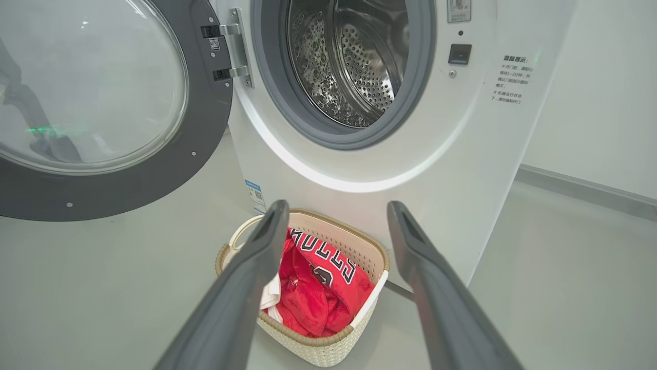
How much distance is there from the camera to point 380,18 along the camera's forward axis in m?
0.594

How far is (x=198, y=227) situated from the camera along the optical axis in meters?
0.705

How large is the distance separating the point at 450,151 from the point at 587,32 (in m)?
0.608

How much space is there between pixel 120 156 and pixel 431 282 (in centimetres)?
46.7

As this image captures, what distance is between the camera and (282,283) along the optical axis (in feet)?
1.405

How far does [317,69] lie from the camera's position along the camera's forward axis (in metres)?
0.625

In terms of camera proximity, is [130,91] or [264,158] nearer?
[130,91]

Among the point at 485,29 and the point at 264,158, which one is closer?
the point at 485,29

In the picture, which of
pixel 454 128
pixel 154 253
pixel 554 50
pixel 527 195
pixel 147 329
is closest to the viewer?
pixel 554 50

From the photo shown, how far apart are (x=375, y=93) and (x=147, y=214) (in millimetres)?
766

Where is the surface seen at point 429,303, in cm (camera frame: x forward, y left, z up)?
(6.5, -2.7, -3.2)

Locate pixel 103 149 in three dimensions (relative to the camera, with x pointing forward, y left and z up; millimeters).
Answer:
(358, 322, 47)

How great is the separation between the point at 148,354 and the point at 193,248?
25.4cm

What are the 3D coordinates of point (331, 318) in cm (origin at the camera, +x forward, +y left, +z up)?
(39.8, -0.9, -21.5)

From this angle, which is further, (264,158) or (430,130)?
(264,158)

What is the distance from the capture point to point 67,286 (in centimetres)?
55.4

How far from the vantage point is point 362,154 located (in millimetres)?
410

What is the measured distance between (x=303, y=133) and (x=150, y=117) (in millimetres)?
242

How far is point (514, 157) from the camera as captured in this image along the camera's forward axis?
10.39 inches

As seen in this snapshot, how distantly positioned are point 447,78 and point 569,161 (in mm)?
702

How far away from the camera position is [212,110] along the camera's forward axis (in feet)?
1.477

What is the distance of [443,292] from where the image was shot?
6.5 cm

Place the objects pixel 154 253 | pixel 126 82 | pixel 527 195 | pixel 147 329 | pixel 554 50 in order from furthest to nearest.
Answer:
pixel 527 195
pixel 154 253
pixel 147 329
pixel 126 82
pixel 554 50
